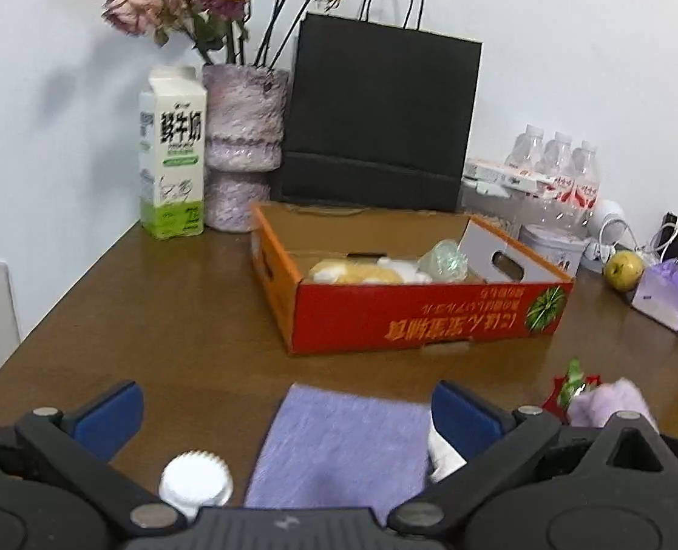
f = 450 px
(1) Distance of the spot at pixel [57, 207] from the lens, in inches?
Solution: 28.3 in
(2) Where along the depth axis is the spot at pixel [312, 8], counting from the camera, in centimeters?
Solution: 62.1 cm
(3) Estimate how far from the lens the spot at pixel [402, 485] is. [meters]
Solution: 0.224 m
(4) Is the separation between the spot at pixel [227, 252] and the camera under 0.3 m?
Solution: no
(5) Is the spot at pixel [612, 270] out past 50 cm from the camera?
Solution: yes
